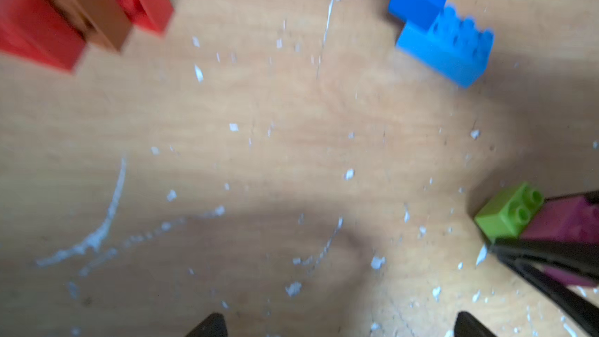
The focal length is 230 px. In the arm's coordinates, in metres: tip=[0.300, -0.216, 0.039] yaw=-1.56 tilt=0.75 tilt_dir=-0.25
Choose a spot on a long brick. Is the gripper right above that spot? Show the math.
Long brick: pixel (444, 48)
Spot straight below the gripper: (319, 306)
Error right in the image: about 0.081 m
Error up in the image: about 0.153 m
Image right, in the arm's axes = (cos(yaw), sin(yaw)) = (cos(-1.56), sin(-1.56)) = (0.011, -1.000)
Image up, in the arm's axes = (-sin(yaw), cos(yaw)) = (1.000, 0.011)
Move = error right * image right + error up * image up = 0.081 * (0.011, -1.000) + 0.153 * (1.000, 0.011) = (0.154, -0.079) m
Goal = tip + move = (0.300, -0.216) + (0.154, -0.079) = (0.454, -0.295) m
Length of the move = sqrt(0.154^2 + (-0.079)^2) = 0.173 m
Lined up (within 0.02 m)? 0.173 >= 0.02, so no
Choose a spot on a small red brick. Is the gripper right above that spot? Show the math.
Small red brick: pixel (148, 0)
Spot straight below the gripper: (319, 306)
Error right in the image: about -0.097 m
Error up in the image: about 0.148 m
Image right, in the arm's axes = (cos(yaw), sin(yaw)) = (cos(-1.56), sin(-1.56)) = (0.011, -1.000)
Image up, in the arm's axes = (-sin(yaw), cos(yaw)) = (1.000, 0.011)
Move = error right * image right + error up * image up = -0.097 * (0.011, -1.000) + 0.148 * (1.000, 0.011) = (0.147, 0.099) m
Goal = tip + move = (0.300, -0.216) + (0.147, 0.099) = (0.447, -0.117) m
Length of the move = sqrt(0.147^2 + 0.099^2) = 0.177 m
Lined up (within 0.02 m)? 0.177 >= 0.02, so no
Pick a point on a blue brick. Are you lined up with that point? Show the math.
Blue brick: pixel (419, 0)
Spot straight below the gripper: (319, 306)
Error right in the image: about 0.053 m
Error up in the image: about 0.166 m
Image right, in the arm's axes = (cos(yaw), sin(yaw)) = (cos(-1.56), sin(-1.56)) = (0.011, -1.000)
Image up, in the arm's axes = (-sin(yaw), cos(yaw)) = (1.000, 0.011)
Move = error right * image right + error up * image up = 0.053 * (0.011, -1.000) + 0.166 * (1.000, 0.011) = (0.167, -0.051) m
Goal = tip + move = (0.300, -0.216) + (0.167, -0.051) = (0.467, -0.267) m
Length of the move = sqrt(0.167^2 + (-0.051)^2) = 0.175 m
Lined up (within 0.02 m)? 0.175 >= 0.02, so no
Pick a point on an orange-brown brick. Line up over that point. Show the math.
Orange-brown brick: pixel (104, 22)
Spot straight below the gripper: (319, 306)
Error right in the image: about -0.118 m
Error up in the image: about 0.134 m
Image right, in the arm's axes = (cos(yaw), sin(yaw)) = (cos(-1.56), sin(-1.56)) = (0.011, -1.000)
Image up, in the arm's axes = (-sin(yaw), cos(yaw)) = (1.000, 0.011)
Move = error right * image right + error up * image up = -0.118 * (0.011, -1.000) + 0.134 * (1.000, 0.011) = (0.133, 0.119) m
Goal = tip + move = (0.300, -0.216) + (0.133, 0.119) = (0.433, -0.097) m
Length of the move = sqrt(0.133^2 + 0.119^2) = 0.178 m
Lined up already (within 0.02 m)? 0.178 >= 0.02, so no
